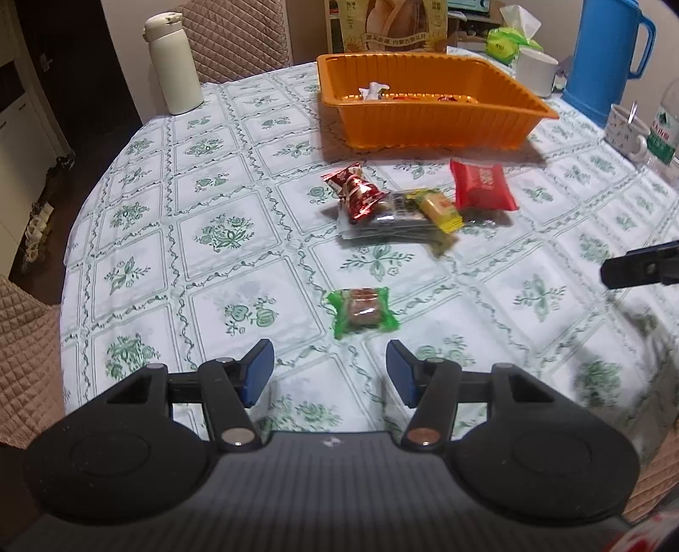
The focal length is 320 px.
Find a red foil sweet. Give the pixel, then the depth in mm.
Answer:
(354, 192), 234 mm

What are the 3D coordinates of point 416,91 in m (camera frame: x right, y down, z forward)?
(0.132, -0.276, 0.424)

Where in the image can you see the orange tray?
(428,121)

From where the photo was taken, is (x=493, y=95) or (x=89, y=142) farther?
(x=89, y=142)

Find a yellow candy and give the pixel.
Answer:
(441, 210)

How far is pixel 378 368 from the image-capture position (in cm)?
18.8

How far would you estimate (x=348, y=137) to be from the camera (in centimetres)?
33.7

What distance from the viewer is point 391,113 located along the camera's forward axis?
11.25 inches

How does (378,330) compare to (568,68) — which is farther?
(568,68)

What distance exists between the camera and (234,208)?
0.28m

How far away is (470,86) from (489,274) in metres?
0.37

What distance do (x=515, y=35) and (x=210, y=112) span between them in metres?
0.74

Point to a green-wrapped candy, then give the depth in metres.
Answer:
(363,311), 0.198 metres

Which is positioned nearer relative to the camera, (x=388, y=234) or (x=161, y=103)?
(x=388, y=234)

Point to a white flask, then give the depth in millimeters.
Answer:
(174, 63), 387 millimeters

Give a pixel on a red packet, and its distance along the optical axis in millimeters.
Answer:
[481, 185], 233 millimeters

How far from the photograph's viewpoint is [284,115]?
1.311 feet

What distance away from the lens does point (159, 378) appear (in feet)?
0.26

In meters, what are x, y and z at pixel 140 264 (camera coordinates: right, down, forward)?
(-0.175, -0.004, 0.253)

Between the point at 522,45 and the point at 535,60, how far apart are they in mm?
214

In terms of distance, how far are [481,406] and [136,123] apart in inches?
120.13

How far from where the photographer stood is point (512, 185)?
286 mm

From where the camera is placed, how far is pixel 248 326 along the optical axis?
0.21 meters
